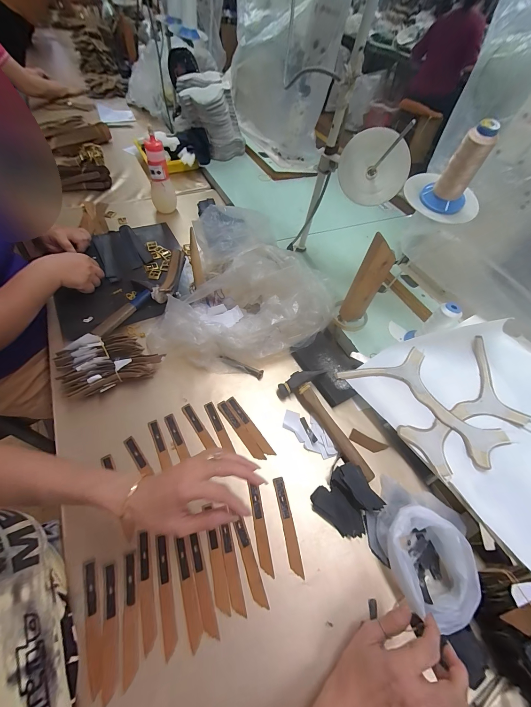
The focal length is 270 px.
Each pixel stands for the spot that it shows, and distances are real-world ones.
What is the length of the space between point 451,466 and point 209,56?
1833 millimetres

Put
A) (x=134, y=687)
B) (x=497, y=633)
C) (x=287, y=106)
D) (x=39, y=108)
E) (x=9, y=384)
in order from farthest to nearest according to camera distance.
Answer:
(x=39, y=108) > (x=287, y=106) > (x=9, y=384) > (x=497, y=633) > (x=134, y=687)

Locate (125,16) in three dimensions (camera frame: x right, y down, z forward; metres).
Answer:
(-0.706, -1.697, 1.366)

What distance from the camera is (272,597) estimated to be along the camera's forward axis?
14.06 inches

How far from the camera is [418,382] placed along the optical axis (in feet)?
1.683

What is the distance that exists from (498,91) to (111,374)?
0.851 metres

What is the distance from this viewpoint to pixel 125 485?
1.013 feet

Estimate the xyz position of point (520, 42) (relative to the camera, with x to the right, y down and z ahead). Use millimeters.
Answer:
(424, -517, 450)

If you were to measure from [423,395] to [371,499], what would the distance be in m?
0.214

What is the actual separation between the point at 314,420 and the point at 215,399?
18.7 cm

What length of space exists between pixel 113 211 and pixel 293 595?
95.0cm

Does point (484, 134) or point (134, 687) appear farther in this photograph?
point (484, 134)

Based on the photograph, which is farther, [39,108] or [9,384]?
[39,108]

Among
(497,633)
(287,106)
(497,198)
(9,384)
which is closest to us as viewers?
(497,633)

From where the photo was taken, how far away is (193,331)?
48.7 cm

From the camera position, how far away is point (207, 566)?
367 millimetres

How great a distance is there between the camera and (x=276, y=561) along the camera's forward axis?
379 millimetres

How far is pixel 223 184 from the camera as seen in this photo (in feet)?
3.136

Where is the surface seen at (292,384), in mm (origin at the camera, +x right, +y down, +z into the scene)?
(50, 59, 513)

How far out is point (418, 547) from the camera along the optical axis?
15.62 inches

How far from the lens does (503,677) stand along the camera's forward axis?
0.333 m

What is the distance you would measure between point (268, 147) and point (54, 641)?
1284 millimetres
